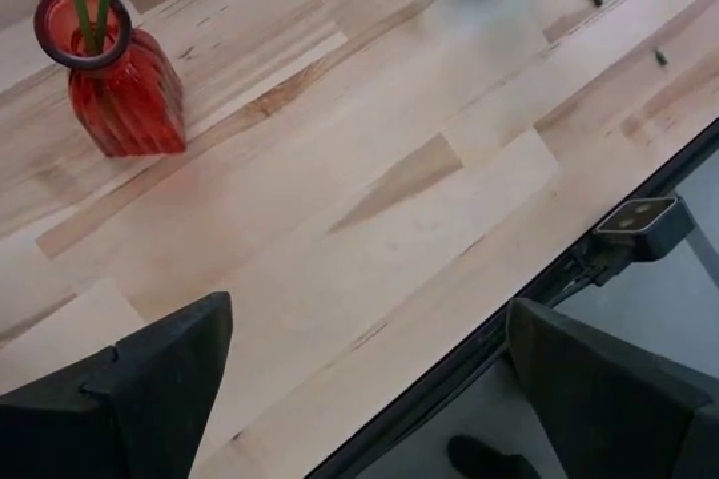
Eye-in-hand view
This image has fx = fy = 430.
side-to-side offset of the red vase at (125, 91) from fingertips
I need it in cm. Left 11.4 cm
What's the end-effector-frame vertical offset between the gripper's line and the green stem at (84, 28) (cm)? Up 7.8 cm
Which side would I find the green stem at (84, 28) on relative to my fingers, left or right? Left
Estimate how much forward motion is left before the fingertips draw even with the green stem at (84, 28). I need it in cm. About 9.8 cm
Along the approach vector, what's the offset from the TCP to the red vase at (125, 91) (cm)? About 12.6 cm
Which way in the onboard image, up or down, gets the tool pointing at the red vase at (125, 91)? Up
